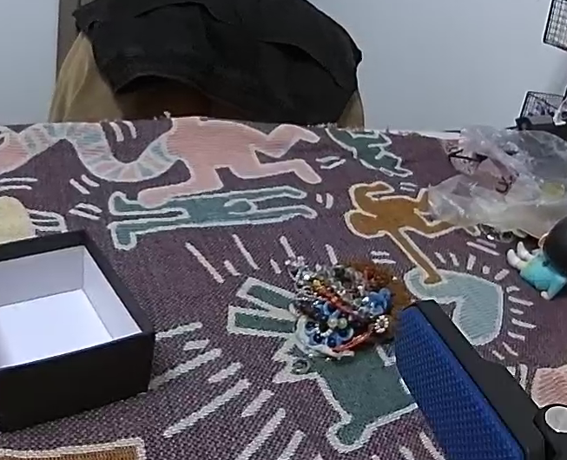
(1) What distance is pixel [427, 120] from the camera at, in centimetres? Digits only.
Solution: 142.6
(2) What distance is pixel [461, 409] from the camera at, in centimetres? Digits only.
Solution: 9.5
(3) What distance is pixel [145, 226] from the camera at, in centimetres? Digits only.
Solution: 50.0
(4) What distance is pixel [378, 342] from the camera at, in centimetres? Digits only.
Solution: 43.6
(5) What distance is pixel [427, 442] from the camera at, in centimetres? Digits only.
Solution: 35.4
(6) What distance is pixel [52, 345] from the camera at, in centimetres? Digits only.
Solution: 34.9
